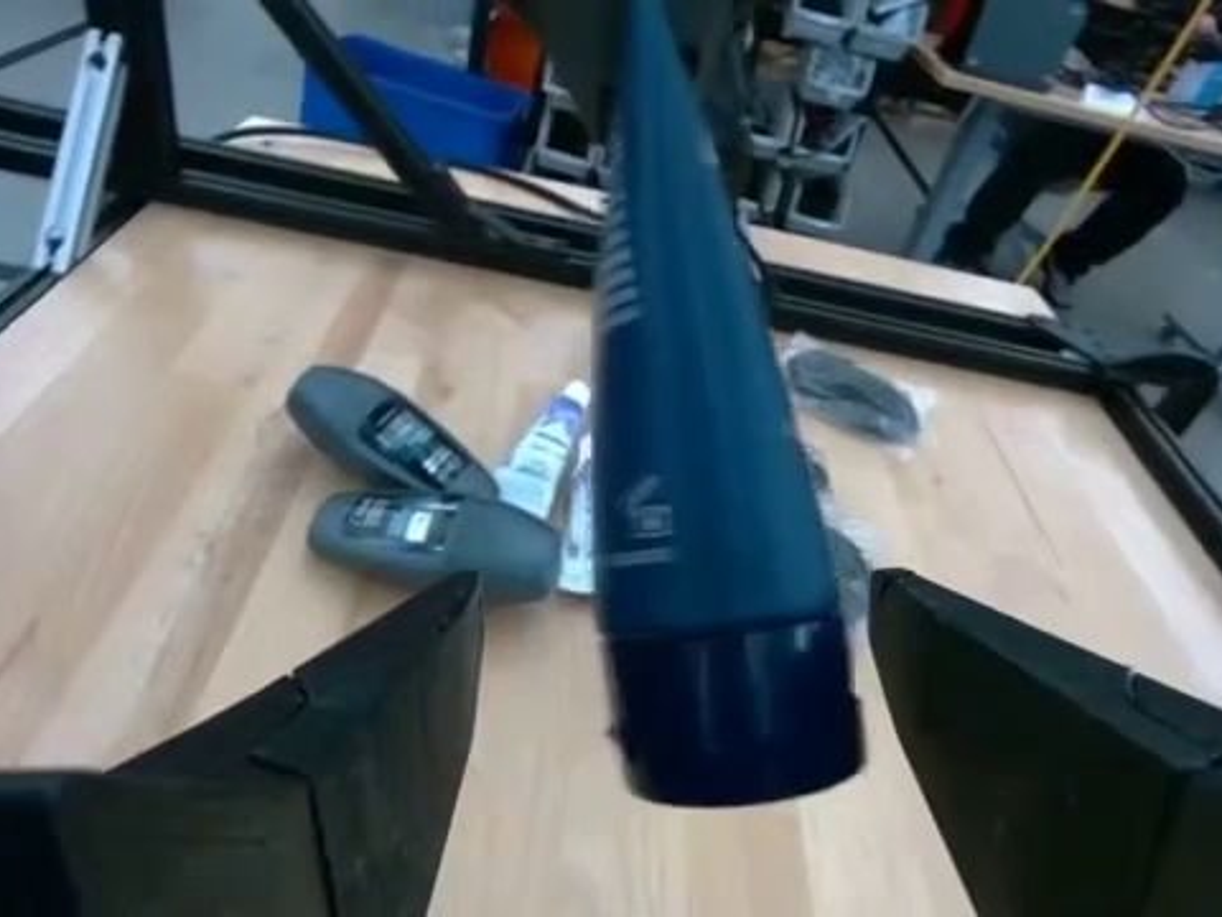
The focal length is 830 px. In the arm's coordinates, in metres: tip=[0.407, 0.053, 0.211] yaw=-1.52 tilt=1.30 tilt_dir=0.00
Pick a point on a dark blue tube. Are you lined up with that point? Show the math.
Dark blue tube: at (719, 599)
Where the gripper would land, going straight down: (675, 607)
Gap right in the image ~ -0.002 m
Gap up in the image ~ -0.018 m
Image right, in the arm's axes = (cos(yaw), sin(yaw)) = (cos(-1.52), sin(-1.52)) = (0.051, -0.999)
Image up, in the arm's axes = (-sin(yaw), cos(yaw)) = (0.999, 0.051)
Move = gap right * image right + gap up * image up = -0.002 * (0.051, -0.999) + (-0.018) * (0.999, 0.051) = (-0.018, 0.001) m
Target = tip + move = (0.407, 0.053) + (-0.018, 0.001) = (0.389, 0.054) m
Distance to move = sqrt((-0.018)**2 + 0.001**2) = 0.018 m
Lined up (within 0.02 m)? 0.018 < 0.02, so yes
